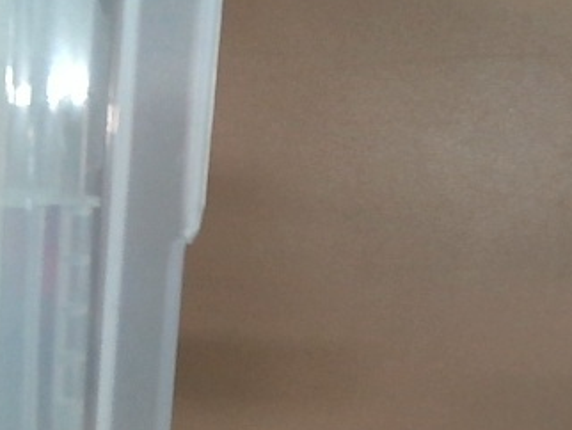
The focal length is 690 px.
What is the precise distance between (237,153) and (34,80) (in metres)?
0.15

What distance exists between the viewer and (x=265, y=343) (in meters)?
0.32

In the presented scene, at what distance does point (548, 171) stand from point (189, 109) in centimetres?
21.4

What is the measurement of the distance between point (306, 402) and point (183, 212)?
0.639 ft

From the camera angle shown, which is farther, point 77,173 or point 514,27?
point 514,27

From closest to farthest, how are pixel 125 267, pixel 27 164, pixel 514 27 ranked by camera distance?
pixel 125 267
pixel 27 164
pixel 514 27

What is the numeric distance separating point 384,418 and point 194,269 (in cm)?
11.5

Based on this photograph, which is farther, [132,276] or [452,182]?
[452,182]

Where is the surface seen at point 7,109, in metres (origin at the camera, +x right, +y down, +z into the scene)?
(-0.066, -0.025, 0.171)

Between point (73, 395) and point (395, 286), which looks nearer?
point (73, 395)

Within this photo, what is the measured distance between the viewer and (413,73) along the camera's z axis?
30.9cm

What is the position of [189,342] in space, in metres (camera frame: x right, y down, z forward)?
(-0.045, 0.059, 0.319)

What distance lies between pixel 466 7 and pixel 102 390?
0.765 feet

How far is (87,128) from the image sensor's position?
0.17 metres

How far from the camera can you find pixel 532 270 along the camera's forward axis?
1.033 feet

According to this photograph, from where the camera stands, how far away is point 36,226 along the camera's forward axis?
170mm

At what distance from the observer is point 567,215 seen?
312 mm

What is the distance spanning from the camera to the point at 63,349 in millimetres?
168

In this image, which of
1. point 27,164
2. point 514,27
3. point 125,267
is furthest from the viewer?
point 514,27

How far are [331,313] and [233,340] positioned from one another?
0.155 ft

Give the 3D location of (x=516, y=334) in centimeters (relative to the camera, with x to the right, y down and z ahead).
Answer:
(11.0, 5.7, 31.7)

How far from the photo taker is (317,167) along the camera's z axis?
31.3cm

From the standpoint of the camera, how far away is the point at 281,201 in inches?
12.37
